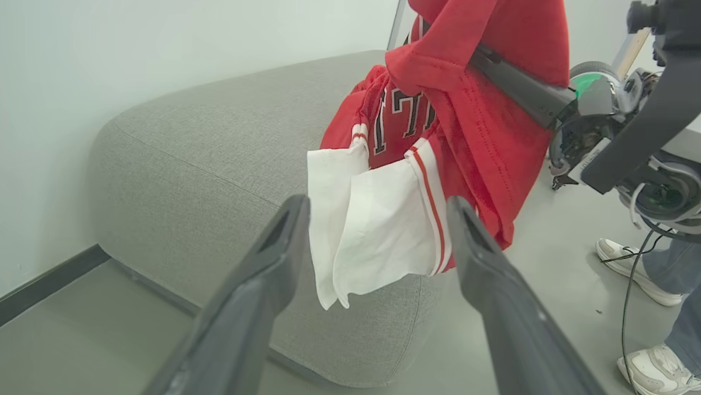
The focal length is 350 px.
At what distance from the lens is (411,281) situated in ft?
1.332

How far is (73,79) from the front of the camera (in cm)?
49.1

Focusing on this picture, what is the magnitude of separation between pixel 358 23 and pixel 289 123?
0.751 metres

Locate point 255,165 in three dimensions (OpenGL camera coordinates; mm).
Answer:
(-124, 42, -457)

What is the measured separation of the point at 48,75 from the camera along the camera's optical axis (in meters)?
0.461

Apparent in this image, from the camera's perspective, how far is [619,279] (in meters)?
0.971

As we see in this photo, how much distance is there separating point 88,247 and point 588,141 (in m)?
0.770

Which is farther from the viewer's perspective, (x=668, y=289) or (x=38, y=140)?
(x=668, y=289)

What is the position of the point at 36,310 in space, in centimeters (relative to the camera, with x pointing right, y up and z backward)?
(-51.7, -18.7, -57.0)

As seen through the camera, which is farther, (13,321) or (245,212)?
(13,321)

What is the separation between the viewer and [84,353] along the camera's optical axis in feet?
1.764

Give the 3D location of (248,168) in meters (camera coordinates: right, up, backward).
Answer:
(-0.132, 0.038, -0.453)

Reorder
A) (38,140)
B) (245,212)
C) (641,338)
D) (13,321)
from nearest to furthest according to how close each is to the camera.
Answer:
(245,212)
(38,140)
(13,321)
(641,338)

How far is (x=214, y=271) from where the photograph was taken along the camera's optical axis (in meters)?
0.473

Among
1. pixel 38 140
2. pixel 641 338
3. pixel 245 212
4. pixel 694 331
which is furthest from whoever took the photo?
pixel 641 338

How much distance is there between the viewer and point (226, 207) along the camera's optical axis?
43.7 cm

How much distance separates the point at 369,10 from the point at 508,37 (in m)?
1.073

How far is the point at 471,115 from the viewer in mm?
220

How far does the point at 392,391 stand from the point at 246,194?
43.8 cm

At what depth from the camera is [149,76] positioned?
0.595m

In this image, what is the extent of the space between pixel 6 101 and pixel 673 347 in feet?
4.052

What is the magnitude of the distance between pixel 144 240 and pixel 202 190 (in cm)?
14.1

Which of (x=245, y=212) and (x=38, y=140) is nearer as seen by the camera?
(x=245, y=212)
